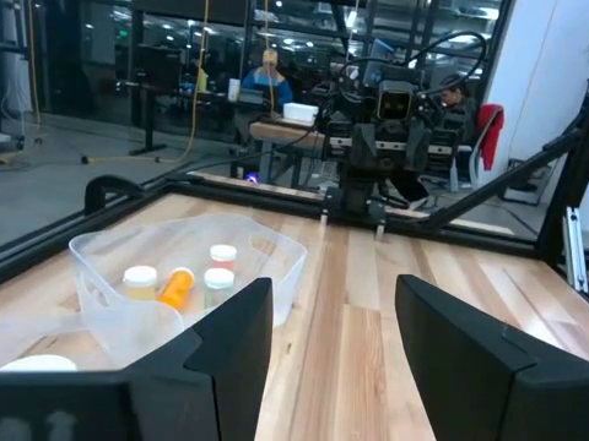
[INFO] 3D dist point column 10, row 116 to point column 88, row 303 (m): 4.60
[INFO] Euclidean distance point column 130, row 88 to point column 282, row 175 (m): 2.92
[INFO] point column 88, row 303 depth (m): 0.34
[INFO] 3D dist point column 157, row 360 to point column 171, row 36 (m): 5.09
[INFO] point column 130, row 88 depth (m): 4.69
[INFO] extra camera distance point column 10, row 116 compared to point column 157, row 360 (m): 3.88
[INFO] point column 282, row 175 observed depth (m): 2.81
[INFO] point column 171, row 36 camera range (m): 4.49
